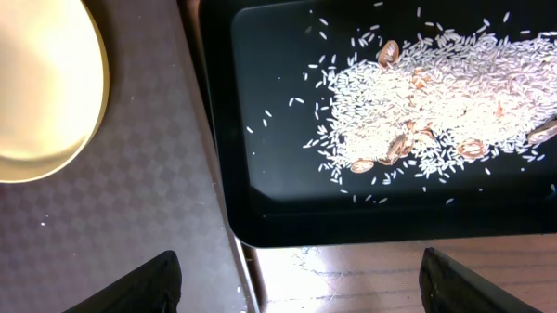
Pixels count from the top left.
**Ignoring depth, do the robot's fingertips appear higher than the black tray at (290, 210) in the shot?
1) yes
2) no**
2)

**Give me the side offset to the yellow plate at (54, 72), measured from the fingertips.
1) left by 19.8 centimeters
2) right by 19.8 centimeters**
1)

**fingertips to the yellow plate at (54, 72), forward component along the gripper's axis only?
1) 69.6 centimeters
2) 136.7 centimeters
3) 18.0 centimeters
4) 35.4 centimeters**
3)

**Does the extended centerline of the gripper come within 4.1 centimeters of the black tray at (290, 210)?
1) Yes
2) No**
2)

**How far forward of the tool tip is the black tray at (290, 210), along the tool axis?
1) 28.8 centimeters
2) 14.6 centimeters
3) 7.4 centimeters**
2)

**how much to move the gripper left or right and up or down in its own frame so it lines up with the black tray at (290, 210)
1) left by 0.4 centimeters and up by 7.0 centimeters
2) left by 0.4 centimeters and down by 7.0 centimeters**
2)

